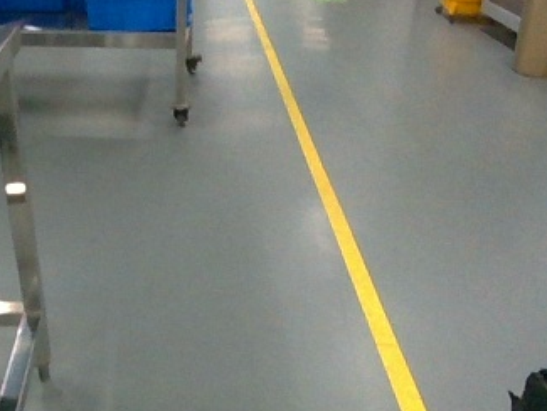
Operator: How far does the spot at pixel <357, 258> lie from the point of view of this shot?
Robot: 2.050 metres.
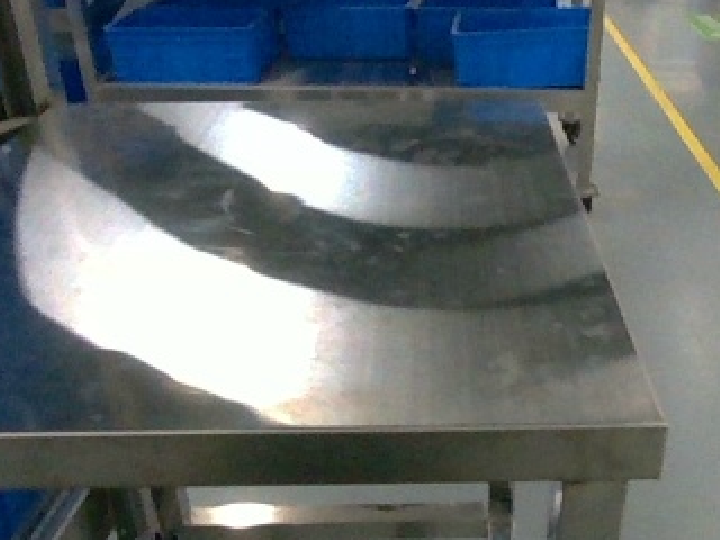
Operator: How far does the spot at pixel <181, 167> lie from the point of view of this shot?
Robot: 0.861 metres.
